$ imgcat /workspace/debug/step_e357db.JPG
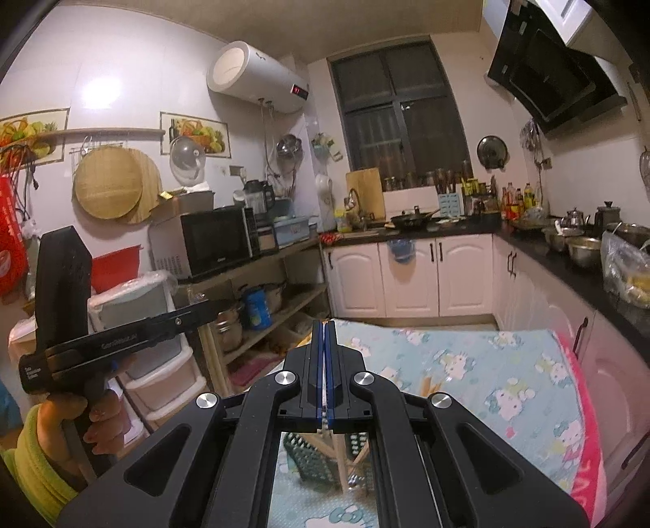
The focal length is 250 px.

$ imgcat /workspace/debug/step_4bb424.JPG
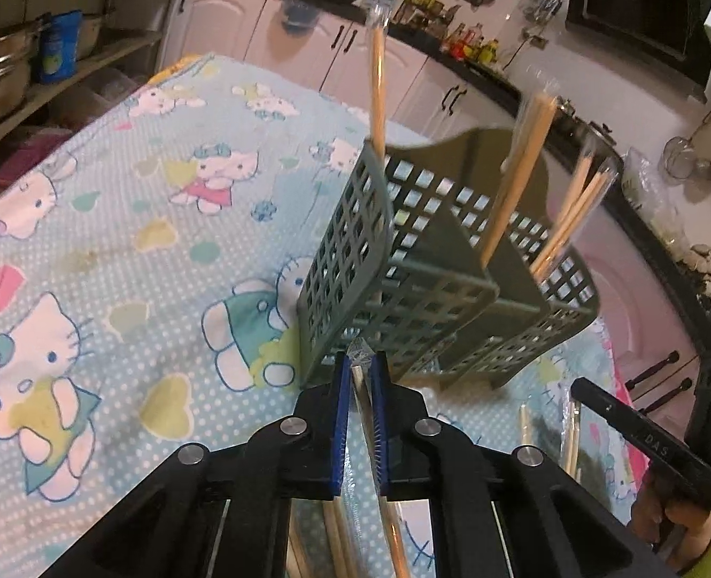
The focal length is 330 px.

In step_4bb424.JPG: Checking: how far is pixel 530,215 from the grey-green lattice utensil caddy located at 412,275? 0.135m
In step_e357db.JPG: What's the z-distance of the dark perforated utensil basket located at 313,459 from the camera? 0.264m
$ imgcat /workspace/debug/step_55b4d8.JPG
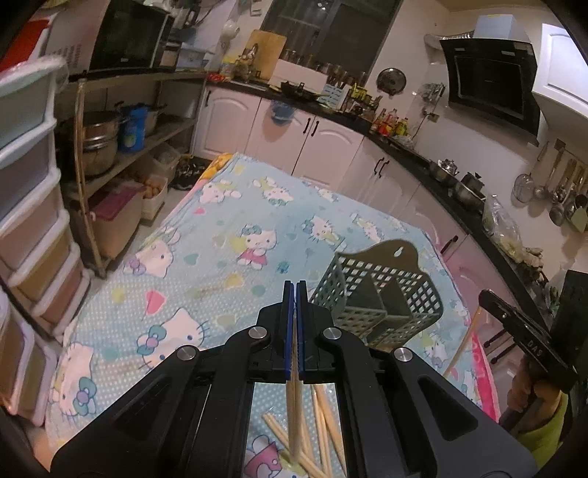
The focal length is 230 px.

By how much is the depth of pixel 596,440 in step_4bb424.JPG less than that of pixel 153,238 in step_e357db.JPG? 0.727m
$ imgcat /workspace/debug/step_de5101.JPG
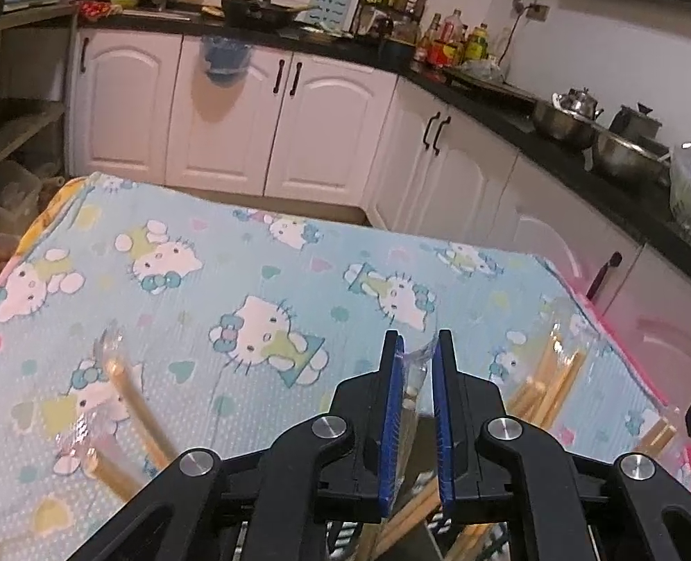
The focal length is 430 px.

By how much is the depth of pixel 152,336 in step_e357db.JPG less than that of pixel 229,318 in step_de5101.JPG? 0.286m
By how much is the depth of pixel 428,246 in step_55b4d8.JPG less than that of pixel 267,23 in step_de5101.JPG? 0.612m
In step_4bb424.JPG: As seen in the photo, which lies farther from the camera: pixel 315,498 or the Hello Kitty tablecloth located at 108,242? the Hello Kitty tablecloth located at 108,242
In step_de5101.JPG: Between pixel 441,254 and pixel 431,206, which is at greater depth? pixel 431,206
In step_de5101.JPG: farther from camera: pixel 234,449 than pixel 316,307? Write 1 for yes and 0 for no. 0
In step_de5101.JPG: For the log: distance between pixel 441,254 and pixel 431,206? 0.644m
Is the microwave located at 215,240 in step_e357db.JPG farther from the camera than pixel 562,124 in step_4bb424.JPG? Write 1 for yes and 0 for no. 1
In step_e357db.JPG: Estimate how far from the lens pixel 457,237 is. 1.478m
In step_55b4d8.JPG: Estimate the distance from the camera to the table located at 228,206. 0.466m
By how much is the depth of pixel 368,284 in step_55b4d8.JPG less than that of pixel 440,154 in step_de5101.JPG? 0.899m
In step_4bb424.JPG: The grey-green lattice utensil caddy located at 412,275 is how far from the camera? 0.127m
